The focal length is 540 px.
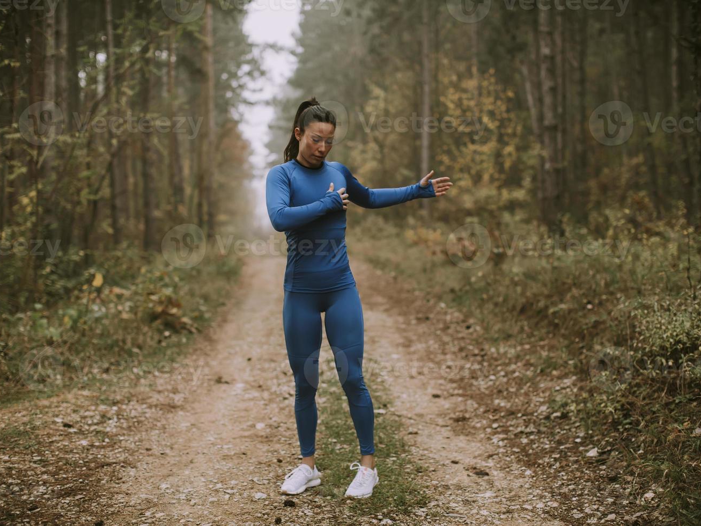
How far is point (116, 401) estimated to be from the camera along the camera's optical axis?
19.1 ft

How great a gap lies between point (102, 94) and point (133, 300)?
356 centimetres

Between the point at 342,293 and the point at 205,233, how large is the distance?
50.4ft

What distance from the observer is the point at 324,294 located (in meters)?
3.83

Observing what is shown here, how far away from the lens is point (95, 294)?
28.9 ft

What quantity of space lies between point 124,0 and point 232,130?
53.6 ft

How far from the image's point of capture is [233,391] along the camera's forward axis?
660 centimetres

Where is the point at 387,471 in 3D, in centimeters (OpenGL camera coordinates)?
(30, -169, -437)

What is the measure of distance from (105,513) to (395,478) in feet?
6.80

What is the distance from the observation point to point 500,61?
22.0m

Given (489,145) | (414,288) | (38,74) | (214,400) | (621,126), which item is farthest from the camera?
(621,126)

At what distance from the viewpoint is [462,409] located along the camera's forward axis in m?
5.96

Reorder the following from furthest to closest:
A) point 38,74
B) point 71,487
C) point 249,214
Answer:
1. point 249,214
2. point 38,74
3. point 71,487

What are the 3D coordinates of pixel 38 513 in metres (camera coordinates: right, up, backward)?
(-2.03, -1.63, -3.57)

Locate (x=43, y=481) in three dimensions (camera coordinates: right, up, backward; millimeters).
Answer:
(-2243, -1592, -4001)

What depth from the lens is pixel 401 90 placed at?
23.1 m

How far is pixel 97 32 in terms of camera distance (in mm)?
14933

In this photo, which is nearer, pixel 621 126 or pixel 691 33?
pixel 691 33

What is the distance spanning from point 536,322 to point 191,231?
1327cm

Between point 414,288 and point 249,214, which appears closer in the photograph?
point 414,288

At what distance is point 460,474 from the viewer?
14.4 ft

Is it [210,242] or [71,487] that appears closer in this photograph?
[71,487]

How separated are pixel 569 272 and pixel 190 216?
47.1 ft
